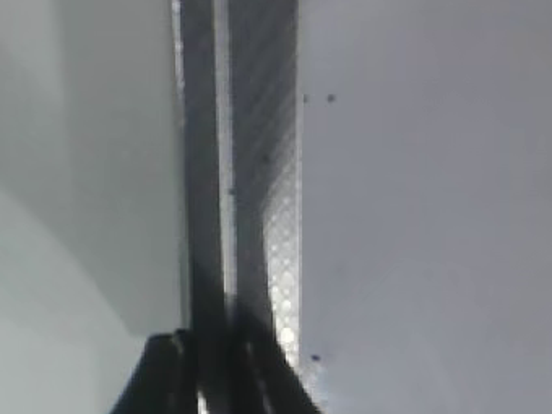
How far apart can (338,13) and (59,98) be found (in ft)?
0.135

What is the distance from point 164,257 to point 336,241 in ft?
0.090

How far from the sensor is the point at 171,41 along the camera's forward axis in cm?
11.4

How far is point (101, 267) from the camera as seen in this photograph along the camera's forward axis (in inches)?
4.85

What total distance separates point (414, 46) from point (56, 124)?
0.053 metres

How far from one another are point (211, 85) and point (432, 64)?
3.2 centimetres

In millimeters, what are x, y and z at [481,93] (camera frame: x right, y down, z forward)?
(30, -17, 121)

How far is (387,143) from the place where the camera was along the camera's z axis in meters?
0.122

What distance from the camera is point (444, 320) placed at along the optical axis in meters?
0.137

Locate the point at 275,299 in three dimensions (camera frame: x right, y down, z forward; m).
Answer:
(0.000, 0.015, 0.128)

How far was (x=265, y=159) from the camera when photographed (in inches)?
4.68

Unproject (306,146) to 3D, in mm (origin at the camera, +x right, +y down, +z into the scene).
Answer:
(4, -9, 120)

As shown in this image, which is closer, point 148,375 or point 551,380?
point 148,375

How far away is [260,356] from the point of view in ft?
0.355

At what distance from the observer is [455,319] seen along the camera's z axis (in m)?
0.137

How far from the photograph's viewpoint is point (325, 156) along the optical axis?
121mm

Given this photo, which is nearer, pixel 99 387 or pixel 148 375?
pixel 148 375

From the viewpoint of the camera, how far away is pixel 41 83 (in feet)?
0.361

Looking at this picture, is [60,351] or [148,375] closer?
[148,375]

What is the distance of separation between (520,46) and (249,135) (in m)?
0.041
